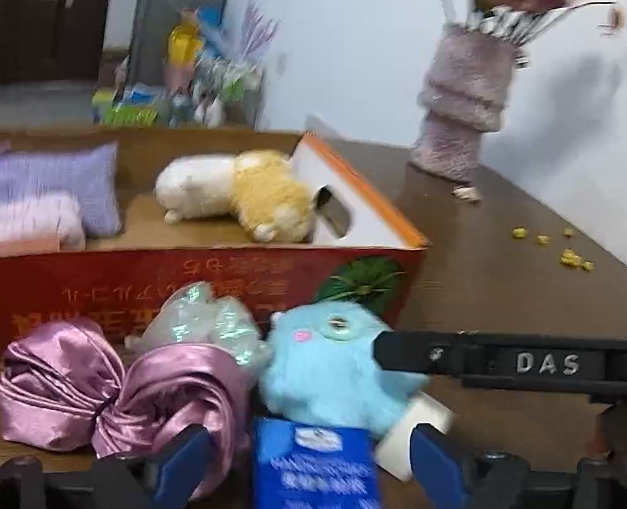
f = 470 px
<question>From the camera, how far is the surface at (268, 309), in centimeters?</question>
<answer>26.2</answer>
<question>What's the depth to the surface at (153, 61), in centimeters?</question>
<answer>271.7</answer>
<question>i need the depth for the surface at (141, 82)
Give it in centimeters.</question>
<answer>277.4</answer>
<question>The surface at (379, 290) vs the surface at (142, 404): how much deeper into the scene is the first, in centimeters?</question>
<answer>12.5</answer>
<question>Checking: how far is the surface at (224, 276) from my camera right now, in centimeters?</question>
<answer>24.0</answer>
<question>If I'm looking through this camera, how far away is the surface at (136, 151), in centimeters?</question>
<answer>39.8</answer>
